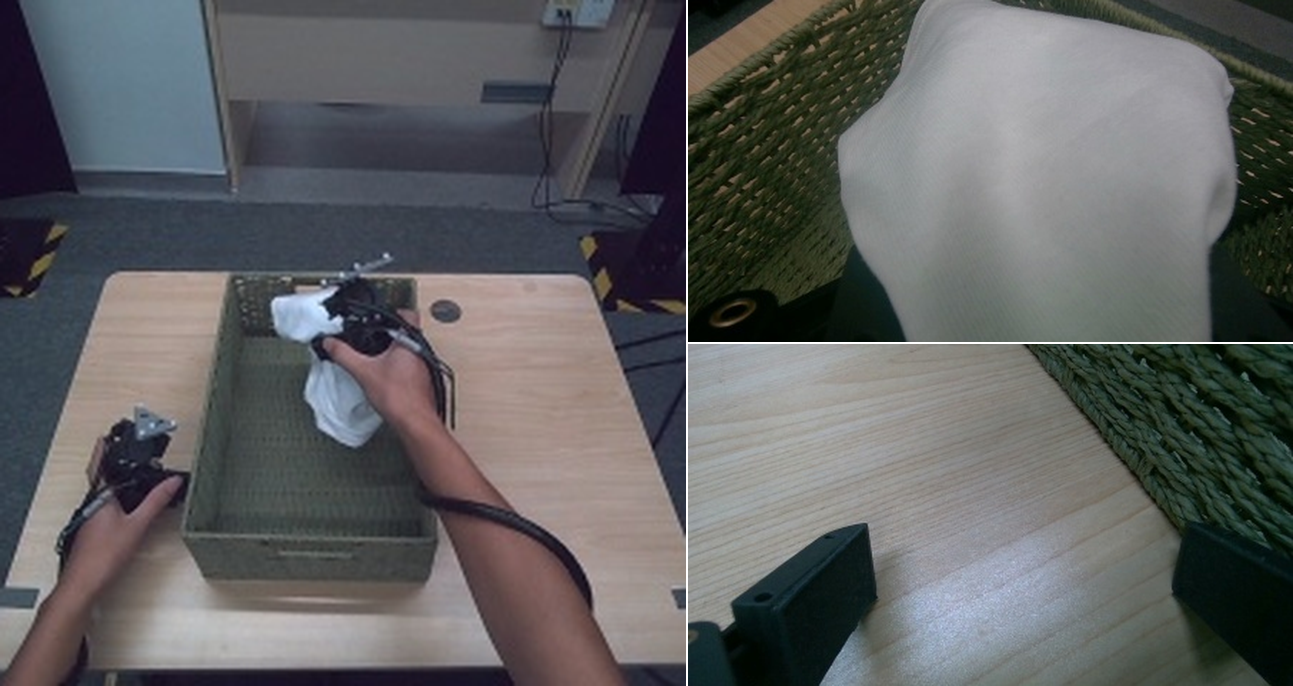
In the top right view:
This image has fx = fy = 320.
(1) I want to know how far the spot at pixel 699,19 is from the camera. Measure in cm. Round it. Don't use digits.
Solution: One hundred seventeen centimetres
(2) how far apart the spot at pixel 699,19 and the spot at pixel 953,273
Measure in cm. Round it. Don't use digits.
Solution: One hundred sixty-four centimetres
(3) How far back from the lens is the spot at pixel 1224,270, in cm? Round it. Don't use digits.
Solution: Seven centimetres
(4) what depth is the spot at pixel 795,181 at
Measure in cm. Round it. Don't use digits.
Solution: Twenty centimetres
(5) How far off is the spot at pixel 953,273 from whoever took this picture, in cm? Round it. Don't use digits.
Solution: Six centimetres
